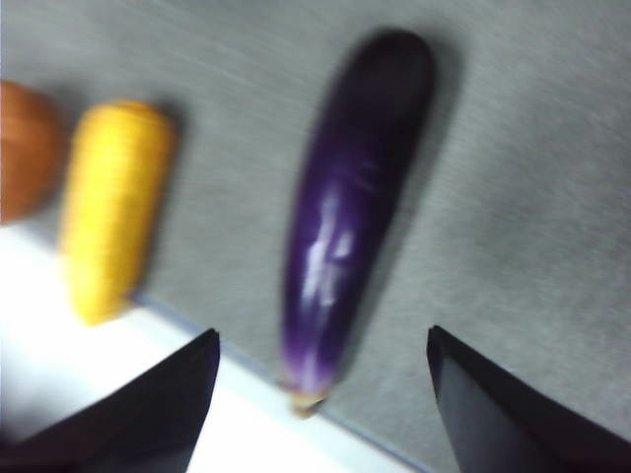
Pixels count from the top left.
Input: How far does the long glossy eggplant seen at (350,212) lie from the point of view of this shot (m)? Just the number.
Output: 0.20
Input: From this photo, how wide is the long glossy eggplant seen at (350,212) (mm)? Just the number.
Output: 46
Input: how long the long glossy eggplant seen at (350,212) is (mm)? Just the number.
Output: 173
